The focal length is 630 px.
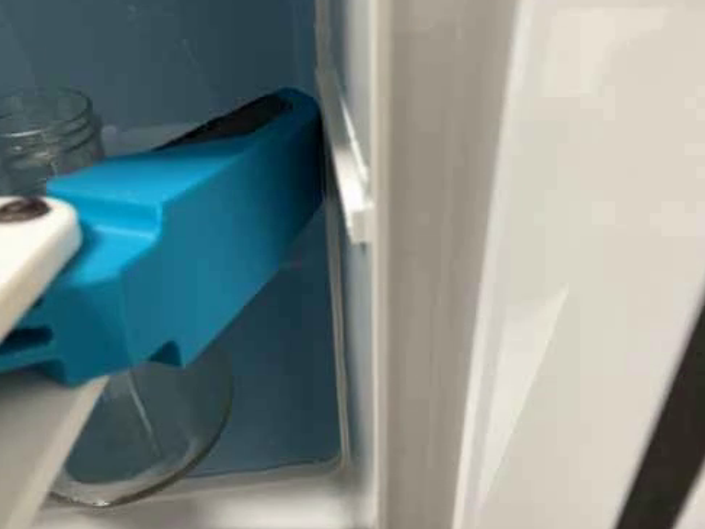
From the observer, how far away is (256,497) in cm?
23.5

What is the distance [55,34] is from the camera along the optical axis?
0.858 ft

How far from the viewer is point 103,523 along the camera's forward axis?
9.07 inches

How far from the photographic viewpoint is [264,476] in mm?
241

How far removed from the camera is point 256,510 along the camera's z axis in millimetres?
231

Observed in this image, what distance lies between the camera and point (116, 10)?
0.849 feet

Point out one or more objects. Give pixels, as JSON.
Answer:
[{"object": "flask", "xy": [28, 139]}]
